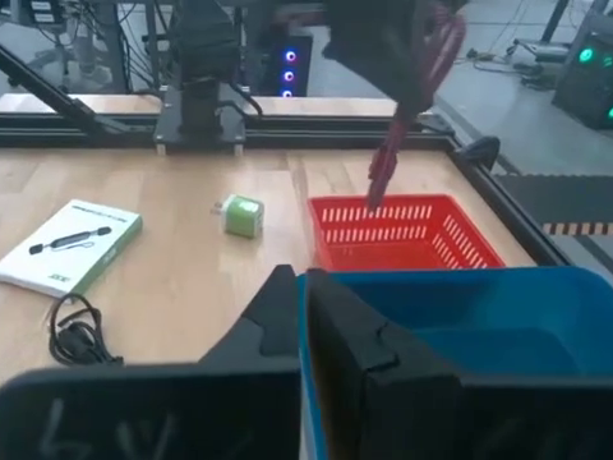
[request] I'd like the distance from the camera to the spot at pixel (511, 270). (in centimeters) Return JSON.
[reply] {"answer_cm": 34.8}
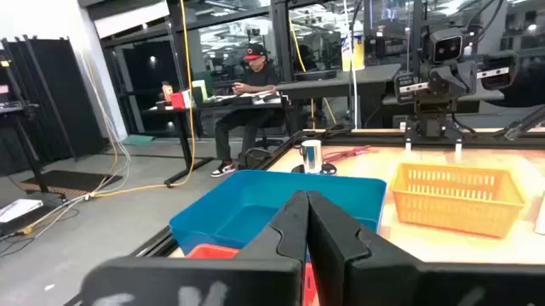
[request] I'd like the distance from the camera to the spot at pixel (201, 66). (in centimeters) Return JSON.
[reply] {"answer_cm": 360.8}
